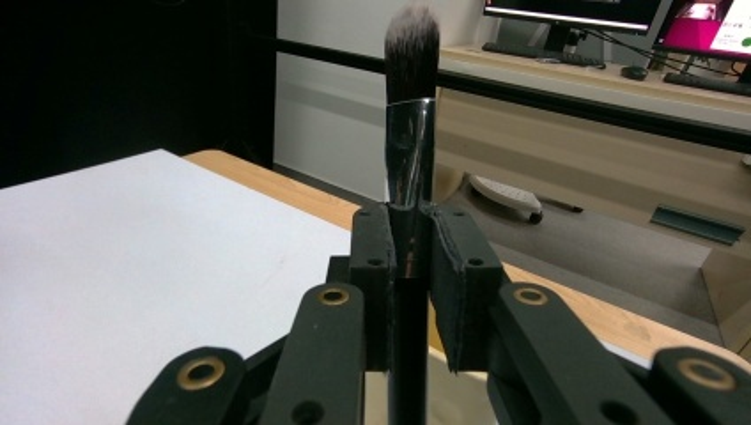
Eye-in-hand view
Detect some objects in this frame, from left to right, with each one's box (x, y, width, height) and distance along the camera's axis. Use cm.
- white paper sheet: [0, 151, 349, 274]; 35.8 cm
- black keyboard: [482, 42, 124, 27]; 147.2 cm
- black computer mouse: [620, 66, 28, 15]; 113.2 cm
- black keyboard: [662, 73, 89, 24]; 118.6 cm

